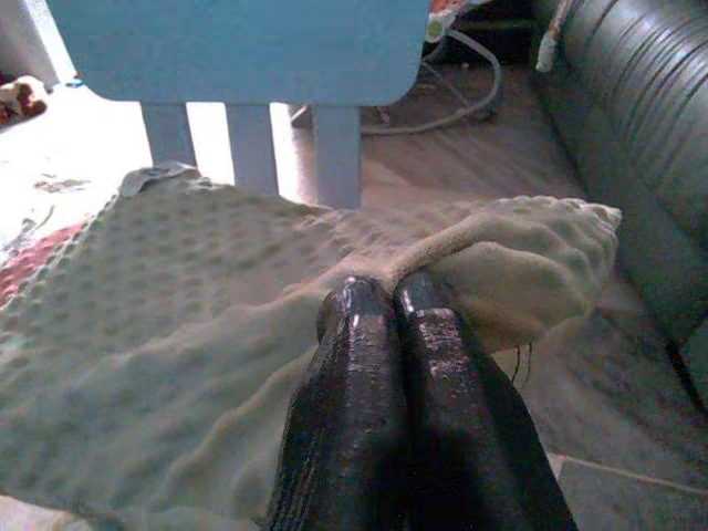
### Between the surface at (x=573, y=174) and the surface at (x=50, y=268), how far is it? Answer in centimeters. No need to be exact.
106 cm or so.

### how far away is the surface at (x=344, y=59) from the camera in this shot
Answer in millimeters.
Around 389 mm.

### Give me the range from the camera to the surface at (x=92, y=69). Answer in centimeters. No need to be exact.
Estimated at 43 cm.

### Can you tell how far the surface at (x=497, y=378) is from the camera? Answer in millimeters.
65 mm.

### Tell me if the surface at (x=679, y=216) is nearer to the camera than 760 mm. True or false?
True

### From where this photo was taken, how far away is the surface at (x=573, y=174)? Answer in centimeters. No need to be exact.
Depth: 105 cm.

